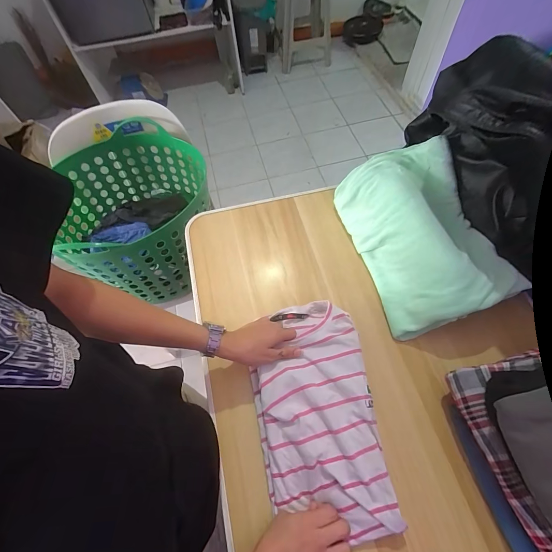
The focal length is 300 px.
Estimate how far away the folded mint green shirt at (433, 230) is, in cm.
52.3
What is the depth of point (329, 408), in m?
0.410
